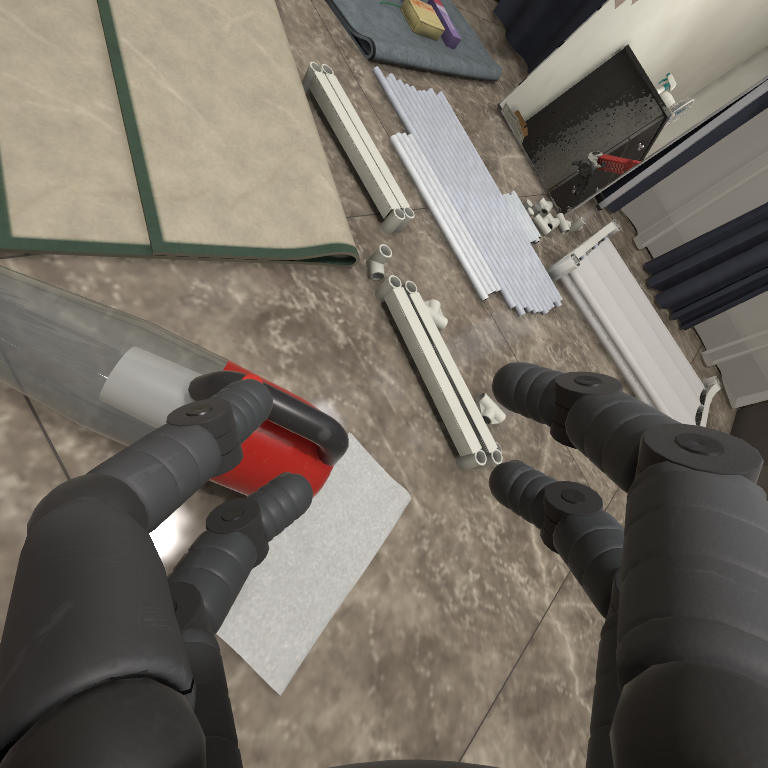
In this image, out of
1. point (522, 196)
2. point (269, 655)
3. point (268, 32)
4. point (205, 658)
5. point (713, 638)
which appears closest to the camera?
point (713, 638)

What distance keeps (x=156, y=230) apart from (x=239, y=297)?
10.8 cm

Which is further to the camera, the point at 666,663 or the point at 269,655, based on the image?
the point at 269,655

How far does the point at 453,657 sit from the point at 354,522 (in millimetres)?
203

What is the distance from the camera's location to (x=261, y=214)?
1.701ft

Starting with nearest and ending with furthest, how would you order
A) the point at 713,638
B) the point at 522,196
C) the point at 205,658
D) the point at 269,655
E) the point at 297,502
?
the point at 713,638 → the point at 205,658 → the point at 297,502 → the point at 269,655 → the point at 522,196

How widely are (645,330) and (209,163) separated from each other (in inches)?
43.14

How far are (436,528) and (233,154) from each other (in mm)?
565

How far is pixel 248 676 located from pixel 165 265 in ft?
1.381

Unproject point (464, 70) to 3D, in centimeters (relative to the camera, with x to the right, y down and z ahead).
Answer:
(21.0, -81.8, 103.0)

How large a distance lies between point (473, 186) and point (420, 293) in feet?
1.204

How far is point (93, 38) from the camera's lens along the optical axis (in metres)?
0.478

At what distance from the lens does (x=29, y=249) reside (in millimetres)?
367

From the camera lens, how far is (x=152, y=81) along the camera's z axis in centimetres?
49.6

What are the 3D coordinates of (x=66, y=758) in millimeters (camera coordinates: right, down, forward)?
(-28, 33, 35)

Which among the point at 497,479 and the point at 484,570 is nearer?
the point at 497,479

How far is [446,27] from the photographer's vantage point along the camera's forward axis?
1.023m

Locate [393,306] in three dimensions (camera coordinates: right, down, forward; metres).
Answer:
(0.014, -0.114, 0.581)

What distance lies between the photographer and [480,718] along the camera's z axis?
46.3 centimetres

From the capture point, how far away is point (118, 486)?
2.99 inches

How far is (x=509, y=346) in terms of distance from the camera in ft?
2.480

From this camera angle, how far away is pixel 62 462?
0.333 metres

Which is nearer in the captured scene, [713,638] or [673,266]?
[713,638]
